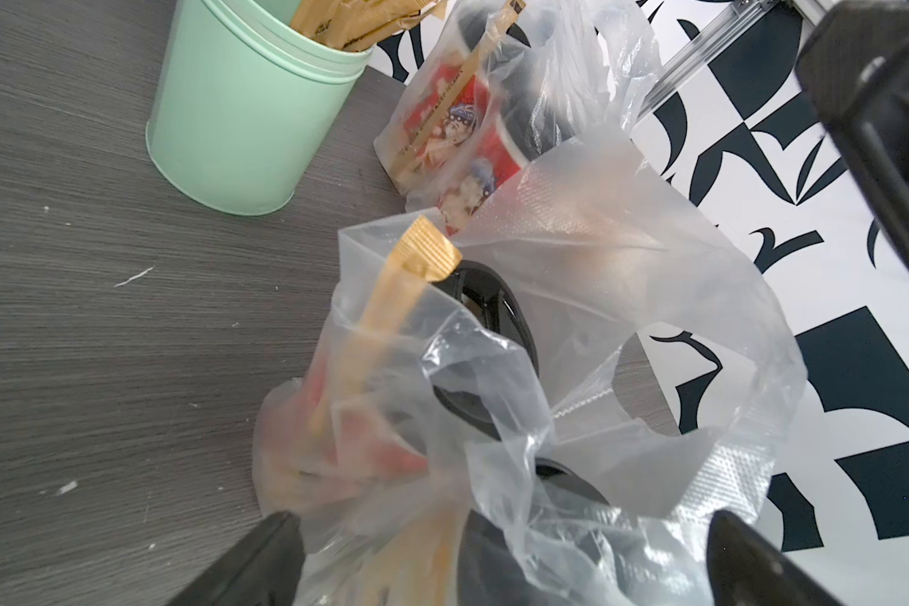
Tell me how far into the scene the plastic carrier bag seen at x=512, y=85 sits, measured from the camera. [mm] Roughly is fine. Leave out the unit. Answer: 330
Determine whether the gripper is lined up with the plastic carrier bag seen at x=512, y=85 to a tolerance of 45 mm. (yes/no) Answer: no
